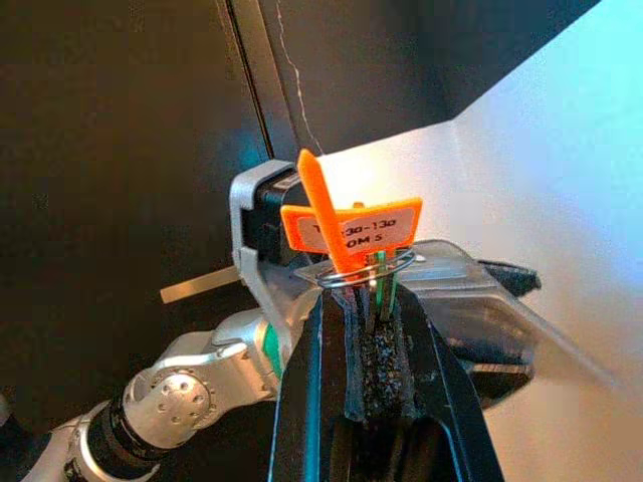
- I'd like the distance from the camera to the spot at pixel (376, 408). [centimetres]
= 7.0
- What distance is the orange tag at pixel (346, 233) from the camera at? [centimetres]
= 9.3
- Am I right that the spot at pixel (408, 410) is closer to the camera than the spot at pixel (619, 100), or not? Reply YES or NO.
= YES
